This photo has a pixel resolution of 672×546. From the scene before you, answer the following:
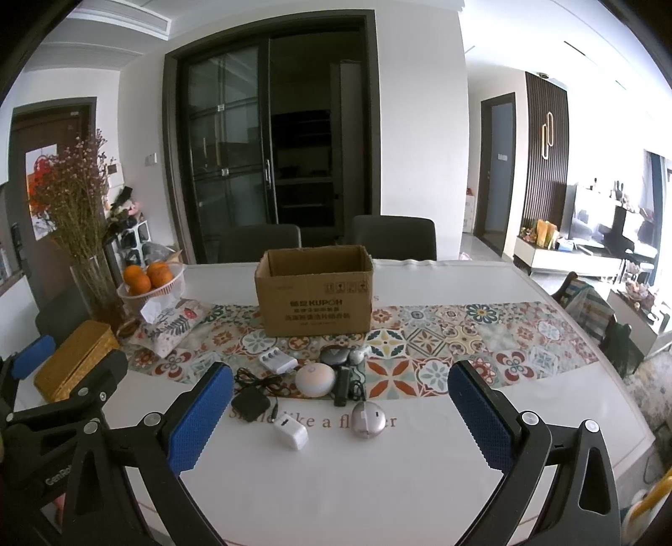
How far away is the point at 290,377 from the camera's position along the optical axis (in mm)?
455

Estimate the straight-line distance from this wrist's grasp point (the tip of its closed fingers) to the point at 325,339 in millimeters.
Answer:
430

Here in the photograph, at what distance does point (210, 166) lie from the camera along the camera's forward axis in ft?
5.292

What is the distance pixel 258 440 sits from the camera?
13.22 inches

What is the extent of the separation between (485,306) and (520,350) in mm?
188

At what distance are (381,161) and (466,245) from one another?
227.0 centimetres

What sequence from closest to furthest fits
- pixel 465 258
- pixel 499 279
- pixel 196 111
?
pixel 499 279 < pixel 196 111 < pixel 465 258

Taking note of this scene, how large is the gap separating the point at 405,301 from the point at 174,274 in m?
0.770

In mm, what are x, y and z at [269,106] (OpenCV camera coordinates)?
(-477, -1236, 1386)

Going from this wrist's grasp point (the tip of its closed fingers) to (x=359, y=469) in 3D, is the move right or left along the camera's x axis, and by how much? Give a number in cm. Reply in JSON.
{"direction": "right", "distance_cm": 2.6}

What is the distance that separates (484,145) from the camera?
2.930 m

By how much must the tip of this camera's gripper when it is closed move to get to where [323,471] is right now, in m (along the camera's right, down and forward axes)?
(-0.024, 0.216, 0.166)

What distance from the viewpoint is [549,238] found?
1990mm

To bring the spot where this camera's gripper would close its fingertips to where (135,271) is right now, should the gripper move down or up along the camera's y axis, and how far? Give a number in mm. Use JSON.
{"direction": "up", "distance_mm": 96}

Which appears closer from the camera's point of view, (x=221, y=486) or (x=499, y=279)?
(x=221, y=486)

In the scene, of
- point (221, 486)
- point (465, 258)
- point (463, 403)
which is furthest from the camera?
point (465, 258)

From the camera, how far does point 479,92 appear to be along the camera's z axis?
8.215 feet

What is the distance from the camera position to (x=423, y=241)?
1035mm

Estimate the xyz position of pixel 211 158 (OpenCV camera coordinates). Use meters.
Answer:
(-0.954, -0.970, 1.584)

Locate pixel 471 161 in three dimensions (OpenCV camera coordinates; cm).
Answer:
(193.7, -187.5, 311.2)

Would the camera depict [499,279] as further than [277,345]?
Yes

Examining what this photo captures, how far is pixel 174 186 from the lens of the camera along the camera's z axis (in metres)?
1.564

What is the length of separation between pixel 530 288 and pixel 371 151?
1249 millimetres

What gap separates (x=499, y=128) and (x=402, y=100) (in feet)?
8.371

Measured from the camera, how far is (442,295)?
0.696 m

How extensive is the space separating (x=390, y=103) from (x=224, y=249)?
129.8 centimetres

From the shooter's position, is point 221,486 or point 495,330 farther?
point 495,330
